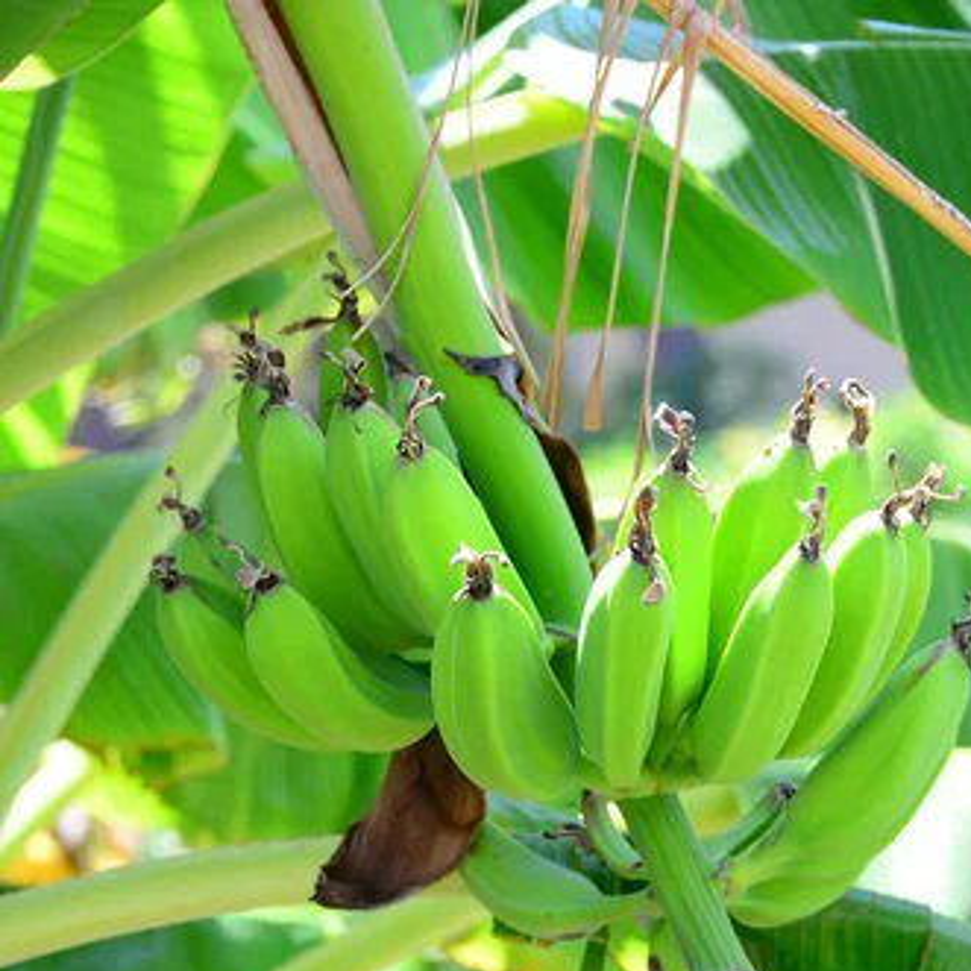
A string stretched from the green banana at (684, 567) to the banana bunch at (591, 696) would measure 0.3 feet.
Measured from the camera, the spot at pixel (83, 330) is 5.4 feet away.
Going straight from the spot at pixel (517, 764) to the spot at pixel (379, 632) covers 0.5 feet.
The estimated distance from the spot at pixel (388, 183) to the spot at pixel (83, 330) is 1.2 feet.
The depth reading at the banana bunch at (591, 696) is 4.1 feet.
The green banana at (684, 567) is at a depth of 4.3 feet.
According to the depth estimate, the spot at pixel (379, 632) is 4.6 feet from the camera.
